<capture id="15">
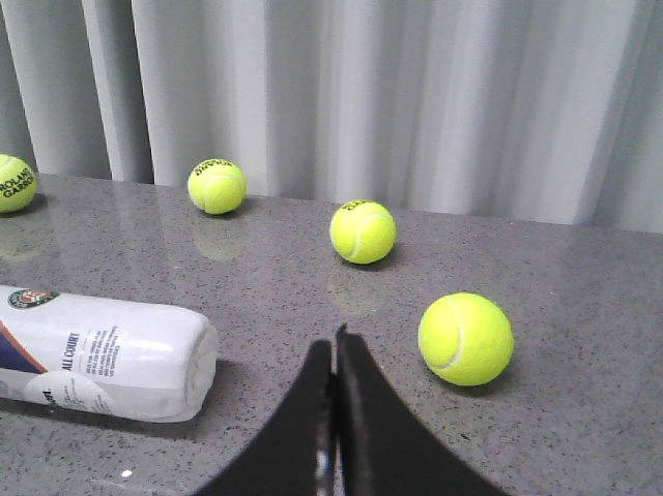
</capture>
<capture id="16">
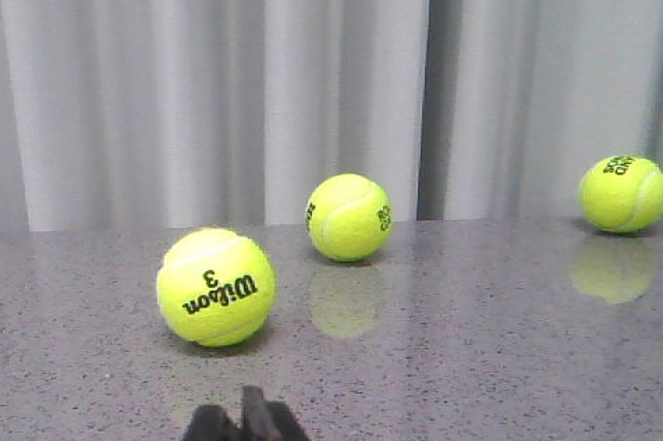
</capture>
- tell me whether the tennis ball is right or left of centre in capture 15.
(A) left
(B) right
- B
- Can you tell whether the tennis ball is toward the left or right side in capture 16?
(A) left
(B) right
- A
